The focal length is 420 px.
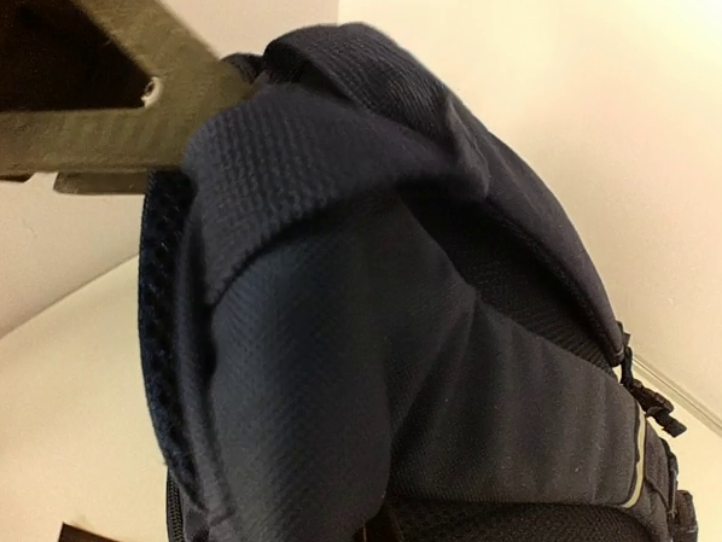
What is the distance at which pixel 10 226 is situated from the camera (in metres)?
0.375

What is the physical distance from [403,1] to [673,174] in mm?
419

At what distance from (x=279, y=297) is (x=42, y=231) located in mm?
526

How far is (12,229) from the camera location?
380 mm

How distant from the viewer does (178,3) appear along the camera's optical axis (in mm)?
396

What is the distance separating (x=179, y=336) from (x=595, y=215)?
20.84 inches

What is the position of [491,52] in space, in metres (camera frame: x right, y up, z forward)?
(0.168, 0.276, 0.461)

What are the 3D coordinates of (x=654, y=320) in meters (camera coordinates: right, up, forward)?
(0.397, -0.065, 0.464)

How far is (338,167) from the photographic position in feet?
0.221

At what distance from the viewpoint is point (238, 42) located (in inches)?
19.58

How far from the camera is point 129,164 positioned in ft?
0.193

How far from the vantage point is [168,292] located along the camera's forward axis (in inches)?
2.71

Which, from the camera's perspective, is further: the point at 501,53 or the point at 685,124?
the point at 501,53

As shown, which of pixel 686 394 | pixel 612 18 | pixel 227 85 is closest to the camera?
pixel 227 85

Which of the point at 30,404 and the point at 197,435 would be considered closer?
the point at 197,435

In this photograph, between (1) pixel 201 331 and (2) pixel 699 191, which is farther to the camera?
(2) pixel 699 191

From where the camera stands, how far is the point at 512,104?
0.481 meters

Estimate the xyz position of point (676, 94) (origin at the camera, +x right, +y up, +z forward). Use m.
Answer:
(0.338, 0.187, 0.328)

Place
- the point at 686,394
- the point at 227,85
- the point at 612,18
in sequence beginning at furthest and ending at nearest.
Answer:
the point at 686,394, the point at 612,18, the point at 227,85

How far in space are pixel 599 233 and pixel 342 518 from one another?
52.5 cm

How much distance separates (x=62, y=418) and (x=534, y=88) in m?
0.666

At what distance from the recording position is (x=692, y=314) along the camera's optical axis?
41.7 centimetres

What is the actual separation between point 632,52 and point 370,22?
1.261 ft
